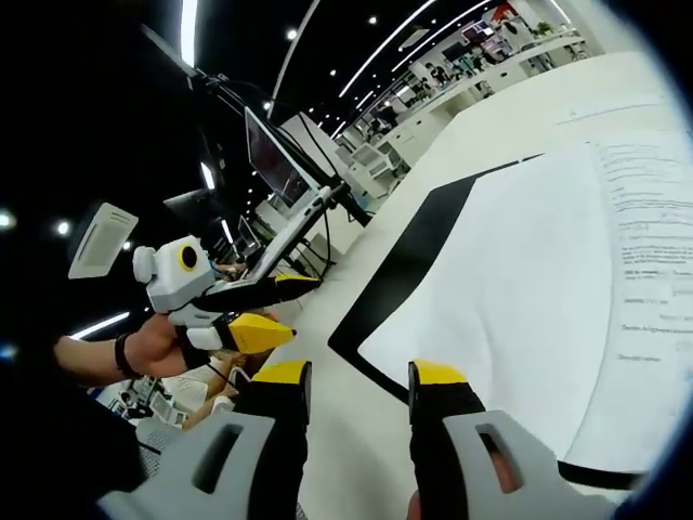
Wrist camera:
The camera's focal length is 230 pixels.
Input: Check whether the distance from the camera to point [481, 218] exceeds 50 cm. Format: JSON
Output: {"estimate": false}
Input: Check whether the distance from the camera to point [533, 215] exceeds 12 cm. Format: JSON
Output: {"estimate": true}
Input: Check whether the distance from the camera to point [273, 142] exceeds 20 cm. Format: JSON
Output: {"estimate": true}
Input: Check whether the distance from the camera to point [358, 388] exceeds 30 cm. Format: JSON
Output: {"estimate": false}
Input: Check whether the distance from the camera to point [304, 220] exceeds 20 cm. Format: JSON
Output: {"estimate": true}
